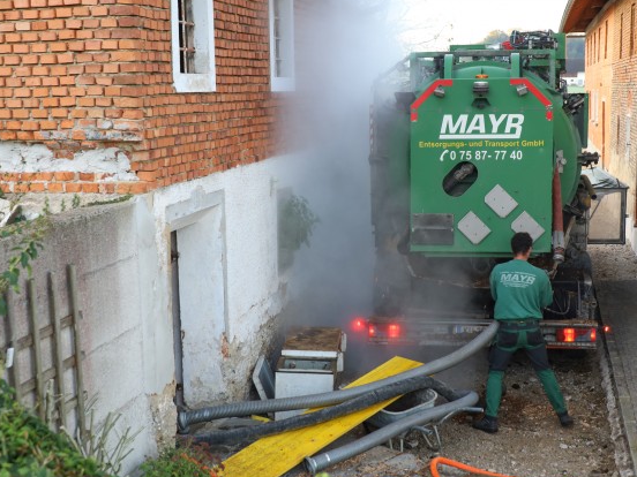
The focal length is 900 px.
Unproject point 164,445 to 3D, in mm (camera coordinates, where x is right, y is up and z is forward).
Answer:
(-1141, -1535, 6708)

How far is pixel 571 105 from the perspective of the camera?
32.3 feet

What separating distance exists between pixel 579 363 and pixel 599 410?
1.50m

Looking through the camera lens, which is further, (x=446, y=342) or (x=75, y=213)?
(x=446, y=342)

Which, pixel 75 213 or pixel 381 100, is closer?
pixel 75 213

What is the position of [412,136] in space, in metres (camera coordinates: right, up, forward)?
(0.88, 0.96, 8.47)

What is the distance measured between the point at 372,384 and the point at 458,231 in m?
1.84

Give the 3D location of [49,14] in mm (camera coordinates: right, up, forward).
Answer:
(-1839, 1532, 6194)

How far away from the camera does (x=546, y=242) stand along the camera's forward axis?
8.61m

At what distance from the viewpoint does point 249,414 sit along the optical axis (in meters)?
7.55

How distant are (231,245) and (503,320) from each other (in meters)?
2.57

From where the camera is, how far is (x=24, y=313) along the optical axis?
490cm

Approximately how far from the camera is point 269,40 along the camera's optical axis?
31.5 feet

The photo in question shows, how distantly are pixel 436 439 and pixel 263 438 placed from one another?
150 cm

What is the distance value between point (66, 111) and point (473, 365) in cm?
564

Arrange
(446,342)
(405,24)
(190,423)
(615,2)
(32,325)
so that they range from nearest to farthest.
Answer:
(32,325) → (190,423) → (446,342) → (405,24) → (615,2)

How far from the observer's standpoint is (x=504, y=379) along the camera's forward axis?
9.53m

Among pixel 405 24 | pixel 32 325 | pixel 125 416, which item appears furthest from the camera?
pixel 405 24

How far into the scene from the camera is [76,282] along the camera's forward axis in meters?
5.41

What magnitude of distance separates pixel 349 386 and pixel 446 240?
1731 millimetres

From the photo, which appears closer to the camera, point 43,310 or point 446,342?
point 43,310

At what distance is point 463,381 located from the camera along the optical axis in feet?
31.3

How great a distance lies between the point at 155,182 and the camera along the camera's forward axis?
6439mm
